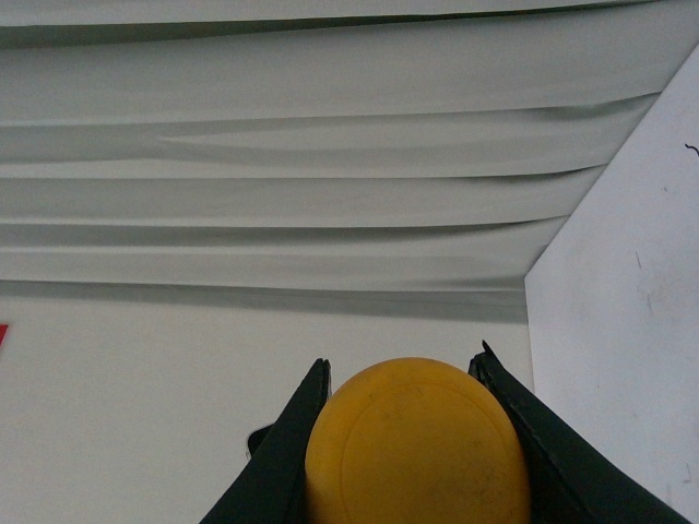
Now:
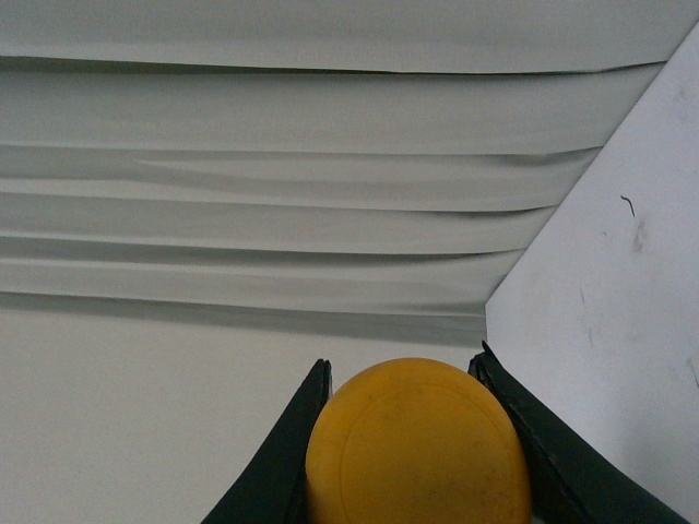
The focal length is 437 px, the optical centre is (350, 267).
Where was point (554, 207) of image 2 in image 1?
[604, 166]
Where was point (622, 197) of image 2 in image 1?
[686, 145]
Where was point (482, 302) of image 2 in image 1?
[521, 276]
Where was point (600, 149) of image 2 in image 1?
[658, 94]
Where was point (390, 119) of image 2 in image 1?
[422, 72]
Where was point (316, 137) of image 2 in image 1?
[342, 97]
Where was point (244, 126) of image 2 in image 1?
[265, 89]
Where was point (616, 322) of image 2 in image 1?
[681, 287]
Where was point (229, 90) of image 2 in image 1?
[248, 49]
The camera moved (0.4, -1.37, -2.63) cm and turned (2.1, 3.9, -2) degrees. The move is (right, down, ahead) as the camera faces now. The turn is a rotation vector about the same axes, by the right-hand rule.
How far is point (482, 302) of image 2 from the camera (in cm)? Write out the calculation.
Same point in image 1: (521, 276)
Lens distortion: small
With the camera's turn undone = (521, 276) rotated by (-2.1, -3.9, 2) degrees = (487, 297)
Shift in x = 487 − 482 = 5 px, too small to triangulate
Depth ≈ 87.1 cm
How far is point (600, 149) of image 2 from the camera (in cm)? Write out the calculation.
Same point in image 1: (658, 94)
Lens distortion: small
With the camera's turn undone = (658, 94) rotated by (-2.1, -3.9, 2) degrees = (617, 129)
Shift in y = 129 − 149 = -20 px
Pixels from centre = 129 − 267 = -138 px
Depth = (focal length × move down − pixels from centre × move ahead) / shift = (437 × (-1.37) − (-138) × (-2.63)) / (-20) = (-598.69 − 362.94) / (-20) = -961.63 / (-20) = 48.1 cm
